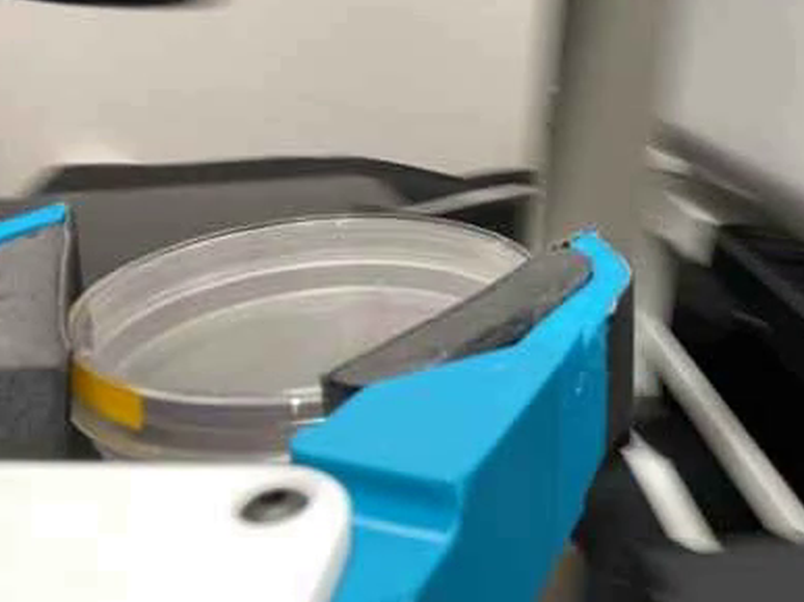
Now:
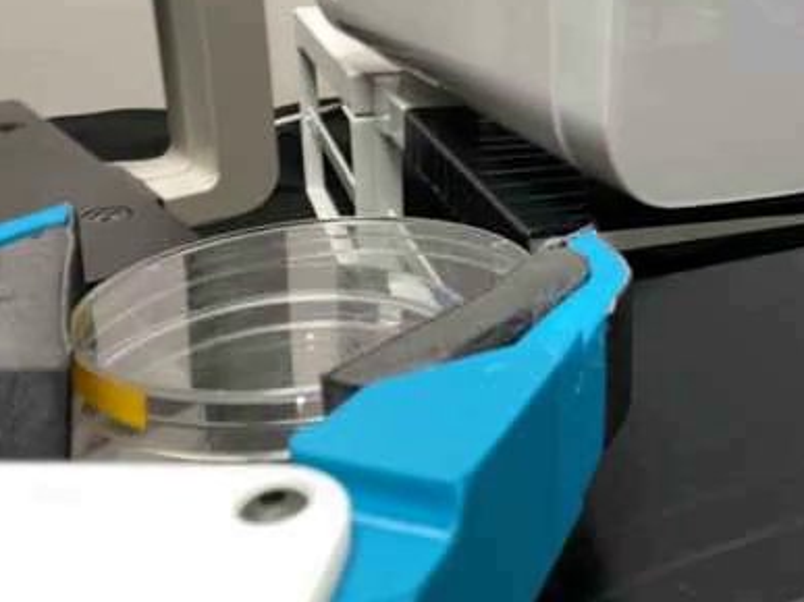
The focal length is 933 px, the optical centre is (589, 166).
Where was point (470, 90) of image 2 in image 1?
out of view
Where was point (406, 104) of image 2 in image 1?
[714, 221]
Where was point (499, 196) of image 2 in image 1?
out of view
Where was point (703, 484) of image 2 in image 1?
out of view
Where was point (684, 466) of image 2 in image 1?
out of view
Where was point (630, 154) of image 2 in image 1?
out of view
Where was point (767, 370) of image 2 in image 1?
out of view
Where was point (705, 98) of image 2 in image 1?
out of view
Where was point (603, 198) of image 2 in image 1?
out of view
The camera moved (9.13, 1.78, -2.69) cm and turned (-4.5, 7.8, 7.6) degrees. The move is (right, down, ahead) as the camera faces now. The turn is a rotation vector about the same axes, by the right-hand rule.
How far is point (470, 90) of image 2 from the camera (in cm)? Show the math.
Same point in image 1: out of view, so can't triangulate
Depth by eye ≈ 38.1 cm
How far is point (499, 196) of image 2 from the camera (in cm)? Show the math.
Same point in image 1: out of view, so can't triangulate
Depth by eye ≈ 35.0 cm
